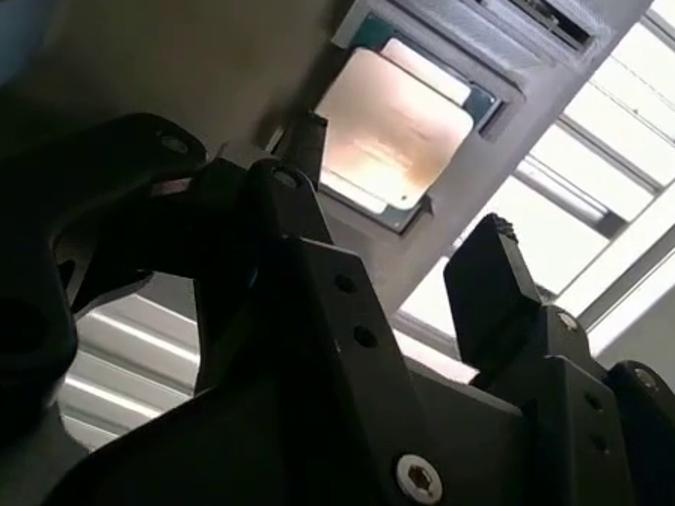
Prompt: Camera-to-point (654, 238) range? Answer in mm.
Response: 217 mm

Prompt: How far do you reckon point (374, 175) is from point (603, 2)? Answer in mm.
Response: 84 mm

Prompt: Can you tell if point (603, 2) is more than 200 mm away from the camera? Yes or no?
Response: no

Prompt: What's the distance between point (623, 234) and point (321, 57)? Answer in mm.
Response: 129 mm

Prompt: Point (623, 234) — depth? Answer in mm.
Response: 216 mm

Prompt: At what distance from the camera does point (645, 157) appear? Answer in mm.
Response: 199 mm

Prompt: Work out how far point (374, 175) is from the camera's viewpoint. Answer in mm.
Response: 181 mm

